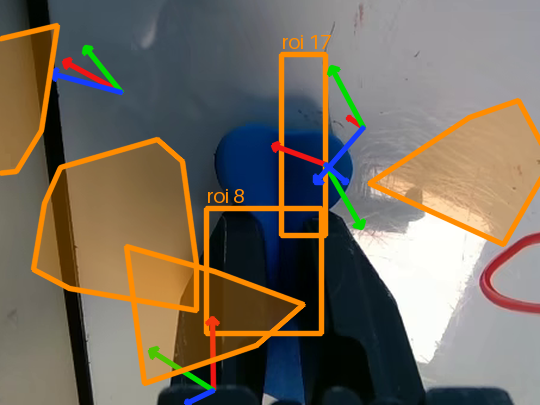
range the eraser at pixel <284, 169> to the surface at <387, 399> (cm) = 5.8
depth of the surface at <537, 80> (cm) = 12.3
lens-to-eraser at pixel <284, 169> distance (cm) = 11.2
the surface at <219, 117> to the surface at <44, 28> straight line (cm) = 5.0
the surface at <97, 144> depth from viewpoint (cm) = 12.6
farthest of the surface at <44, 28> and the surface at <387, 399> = surface at <44, 28>
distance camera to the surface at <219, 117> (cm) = 12.4
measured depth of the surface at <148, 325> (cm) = 15.0
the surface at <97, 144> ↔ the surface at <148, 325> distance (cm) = 6.1
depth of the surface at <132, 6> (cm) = 11.2
